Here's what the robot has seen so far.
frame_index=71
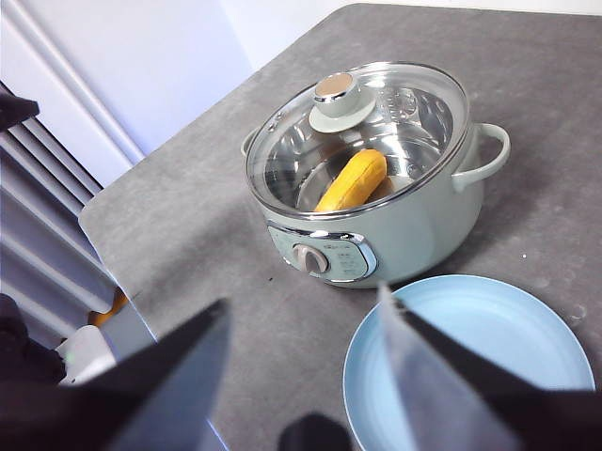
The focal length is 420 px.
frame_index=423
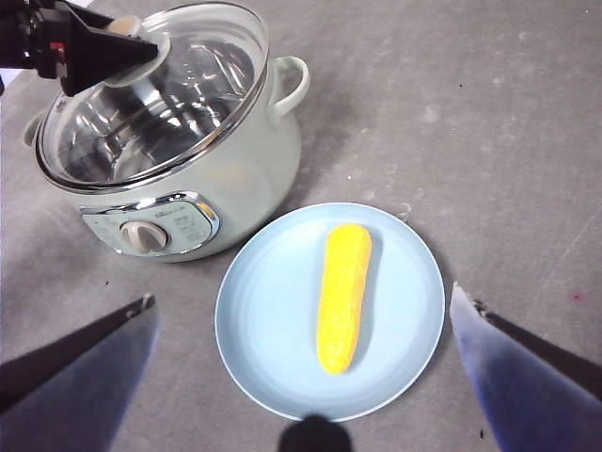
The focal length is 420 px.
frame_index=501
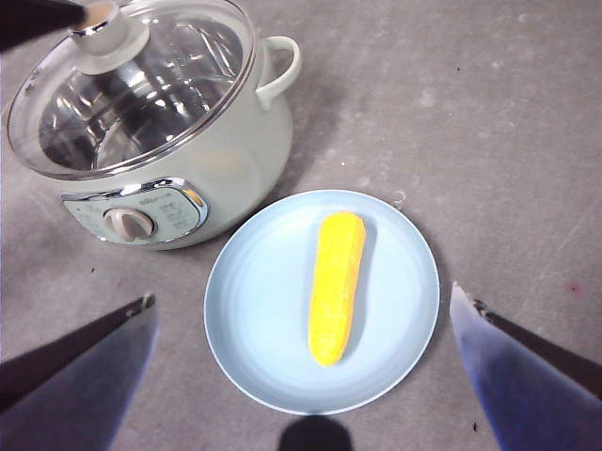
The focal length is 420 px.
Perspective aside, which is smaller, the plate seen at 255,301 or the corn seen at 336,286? corn
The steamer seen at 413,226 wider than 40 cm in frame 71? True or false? False
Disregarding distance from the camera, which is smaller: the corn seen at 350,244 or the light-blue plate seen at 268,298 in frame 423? corn
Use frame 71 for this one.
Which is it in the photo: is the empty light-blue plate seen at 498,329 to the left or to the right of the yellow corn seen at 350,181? right
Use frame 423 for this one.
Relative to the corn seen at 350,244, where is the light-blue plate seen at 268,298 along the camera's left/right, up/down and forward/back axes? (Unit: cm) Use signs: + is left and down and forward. (7.5, 5.2, 2.4)
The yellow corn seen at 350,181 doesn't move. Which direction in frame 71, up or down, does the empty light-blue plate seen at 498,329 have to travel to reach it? up
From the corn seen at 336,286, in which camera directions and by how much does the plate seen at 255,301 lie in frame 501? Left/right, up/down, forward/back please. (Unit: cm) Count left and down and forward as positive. (7.0, 1.9, 4.1)
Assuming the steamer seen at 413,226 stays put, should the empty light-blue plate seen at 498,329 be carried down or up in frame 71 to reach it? up
